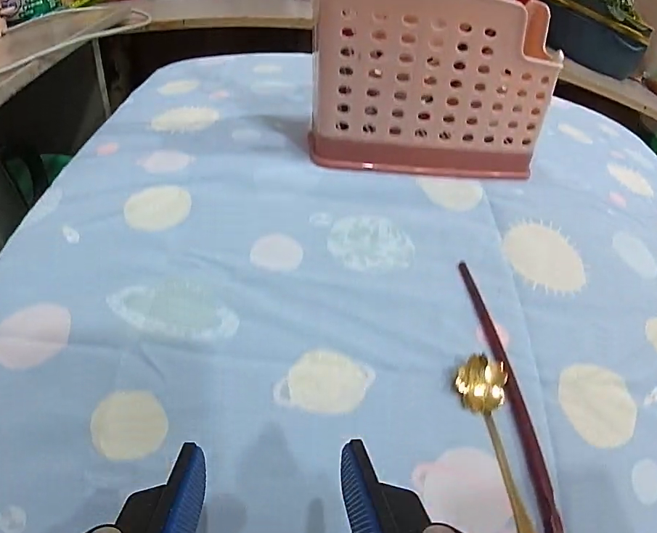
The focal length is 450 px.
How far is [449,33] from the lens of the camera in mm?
259

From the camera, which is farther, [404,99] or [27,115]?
[27,115]

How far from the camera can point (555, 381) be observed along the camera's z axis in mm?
206

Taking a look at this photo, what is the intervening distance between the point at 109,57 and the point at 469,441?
786 millimetres

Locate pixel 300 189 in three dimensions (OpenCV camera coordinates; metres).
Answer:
(-0.018, -0.053, 0.301)

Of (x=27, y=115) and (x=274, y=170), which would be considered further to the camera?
(x=27, y=115)

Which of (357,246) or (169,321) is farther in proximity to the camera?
(357,246)

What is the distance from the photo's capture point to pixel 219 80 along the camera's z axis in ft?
1.509

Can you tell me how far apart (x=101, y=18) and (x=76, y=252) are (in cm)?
43.5

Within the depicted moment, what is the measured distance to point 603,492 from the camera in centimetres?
16.2

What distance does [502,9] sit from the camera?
246 millimetres

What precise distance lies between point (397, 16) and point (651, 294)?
0.839 ft

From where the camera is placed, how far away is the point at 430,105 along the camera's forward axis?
0.298m

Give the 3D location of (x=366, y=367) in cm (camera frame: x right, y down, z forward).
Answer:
(1.8, 4.6, 20.3)

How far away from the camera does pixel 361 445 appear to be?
113 mm

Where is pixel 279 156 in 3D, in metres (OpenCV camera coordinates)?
(-0.036, -0.085, 0.333)

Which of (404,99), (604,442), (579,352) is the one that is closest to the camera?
(604,442)

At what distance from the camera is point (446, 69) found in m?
0.278

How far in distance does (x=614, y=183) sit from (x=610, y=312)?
208mm

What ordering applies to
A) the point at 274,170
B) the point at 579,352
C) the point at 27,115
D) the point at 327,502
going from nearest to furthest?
1. the point at 327,502
2. the point at 579,352
3. the point at 274,170
4. the point at 27,115

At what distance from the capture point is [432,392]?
0.644ft

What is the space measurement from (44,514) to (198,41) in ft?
2.219

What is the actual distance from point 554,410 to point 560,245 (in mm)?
136
